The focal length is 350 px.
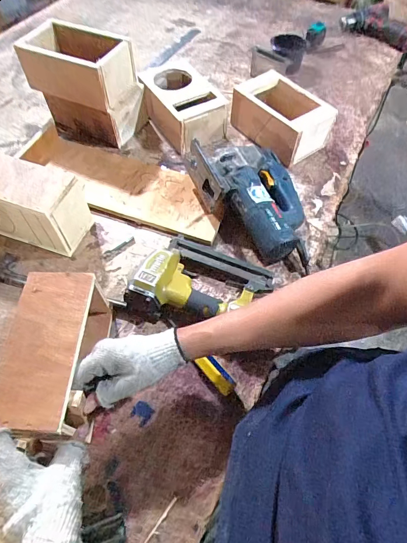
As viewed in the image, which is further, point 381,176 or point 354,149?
point 381,176

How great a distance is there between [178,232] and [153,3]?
963 mm

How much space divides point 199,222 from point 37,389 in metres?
0.382

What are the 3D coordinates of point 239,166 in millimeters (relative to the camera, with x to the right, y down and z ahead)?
(64, -188, 624)

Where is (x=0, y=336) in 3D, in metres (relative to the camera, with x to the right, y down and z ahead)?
(-0.315, 0.100, 0.538)

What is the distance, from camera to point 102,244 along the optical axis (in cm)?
63.4

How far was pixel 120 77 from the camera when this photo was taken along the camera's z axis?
27.54 inches

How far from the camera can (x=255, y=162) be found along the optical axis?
2.115 ft

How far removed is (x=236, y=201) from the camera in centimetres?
61.5

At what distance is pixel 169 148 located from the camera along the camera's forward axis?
76.6cm

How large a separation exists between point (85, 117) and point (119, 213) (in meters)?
0.261

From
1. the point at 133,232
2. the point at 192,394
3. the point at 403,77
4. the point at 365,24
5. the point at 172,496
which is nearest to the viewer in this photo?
the point at 172,496

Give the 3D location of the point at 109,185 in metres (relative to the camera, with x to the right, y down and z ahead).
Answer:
(-0.186, -0.171, 0.692)

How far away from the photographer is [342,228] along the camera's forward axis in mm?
1504

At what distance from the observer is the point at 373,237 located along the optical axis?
1498mm

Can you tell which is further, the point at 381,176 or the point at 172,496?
the point at 381,176

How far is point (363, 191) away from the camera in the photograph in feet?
5.100

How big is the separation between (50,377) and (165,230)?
332mm

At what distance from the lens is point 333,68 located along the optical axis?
88.3 cm

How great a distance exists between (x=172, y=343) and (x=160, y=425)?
132 mm

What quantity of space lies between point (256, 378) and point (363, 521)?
0.275 m

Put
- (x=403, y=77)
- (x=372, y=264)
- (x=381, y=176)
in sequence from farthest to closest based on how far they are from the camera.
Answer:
(x=403, y=77)
(x=381, y=176)
(x=372, y=264)
